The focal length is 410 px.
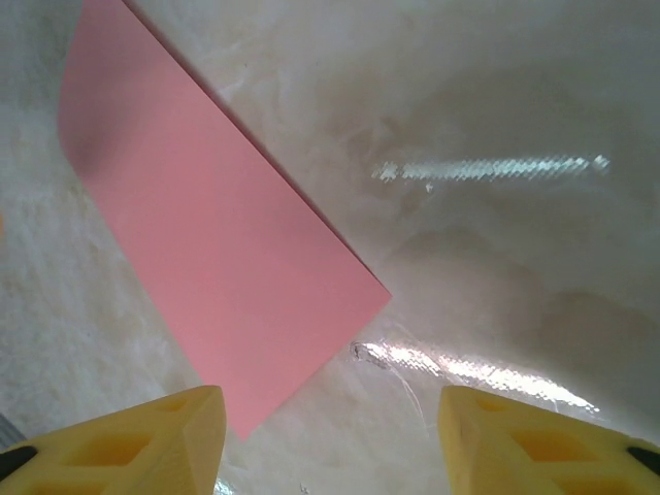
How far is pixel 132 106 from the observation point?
186 millimetres

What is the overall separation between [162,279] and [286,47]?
0.128 meters

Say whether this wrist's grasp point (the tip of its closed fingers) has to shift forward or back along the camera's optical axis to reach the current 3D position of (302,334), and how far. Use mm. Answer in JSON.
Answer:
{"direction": "forward", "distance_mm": 56}

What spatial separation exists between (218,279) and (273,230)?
43 mm

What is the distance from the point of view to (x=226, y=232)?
16.4 cm

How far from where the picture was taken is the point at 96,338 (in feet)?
0.877

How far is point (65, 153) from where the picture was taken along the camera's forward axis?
23.6 centimetres

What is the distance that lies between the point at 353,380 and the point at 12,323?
389 mm

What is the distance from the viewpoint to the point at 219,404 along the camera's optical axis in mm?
90

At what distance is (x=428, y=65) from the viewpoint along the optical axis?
103 mm

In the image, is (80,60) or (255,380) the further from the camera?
(80,60)

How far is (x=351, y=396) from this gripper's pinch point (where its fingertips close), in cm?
5.1

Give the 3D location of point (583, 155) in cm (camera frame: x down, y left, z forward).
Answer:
(-2.1, -5.5, 8.7)

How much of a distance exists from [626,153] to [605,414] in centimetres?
6.0

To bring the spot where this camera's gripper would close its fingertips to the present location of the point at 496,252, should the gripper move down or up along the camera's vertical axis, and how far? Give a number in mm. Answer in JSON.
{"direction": "up", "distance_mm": 35}

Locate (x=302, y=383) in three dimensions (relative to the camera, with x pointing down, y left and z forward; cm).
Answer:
(5.0, 1.1, 15.5)

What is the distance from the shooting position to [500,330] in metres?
0.106

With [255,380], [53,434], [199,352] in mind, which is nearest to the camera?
[53,434]

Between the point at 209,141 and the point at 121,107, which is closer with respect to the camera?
the point at 209,141

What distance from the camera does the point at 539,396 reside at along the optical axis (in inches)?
4.05

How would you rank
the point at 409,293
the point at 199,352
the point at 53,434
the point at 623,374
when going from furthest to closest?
the point at 199,352 > the point at 409,293 > the point at 623,374 > the point at 53,434

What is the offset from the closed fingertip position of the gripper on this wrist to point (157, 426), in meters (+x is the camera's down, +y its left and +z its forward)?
(-0.005, 0.031, -0.023)

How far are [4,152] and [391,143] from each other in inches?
12.51

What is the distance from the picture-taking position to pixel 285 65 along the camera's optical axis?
5.11 inches

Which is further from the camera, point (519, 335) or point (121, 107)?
point (121, 107)

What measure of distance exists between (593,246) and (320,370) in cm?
9.6

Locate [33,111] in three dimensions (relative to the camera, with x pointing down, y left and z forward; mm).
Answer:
(-88, 186, 252)
